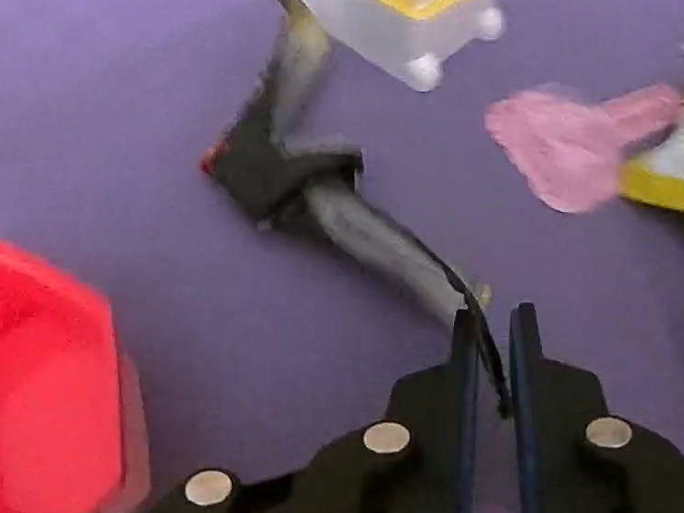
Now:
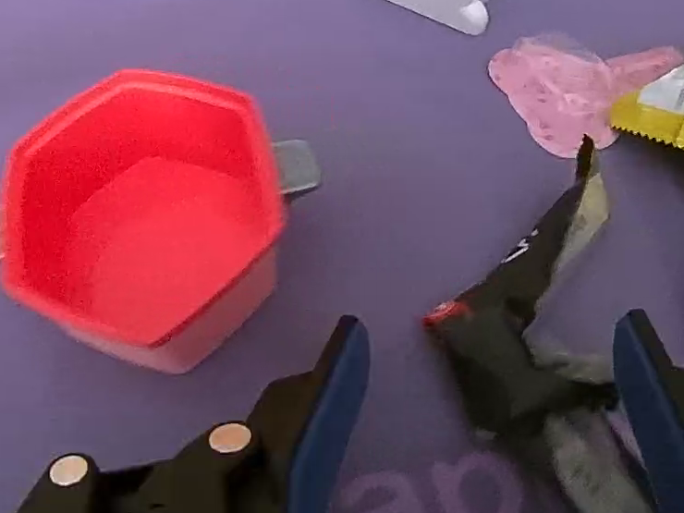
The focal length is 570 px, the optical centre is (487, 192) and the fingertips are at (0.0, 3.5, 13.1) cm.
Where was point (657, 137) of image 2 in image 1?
[673, 205]
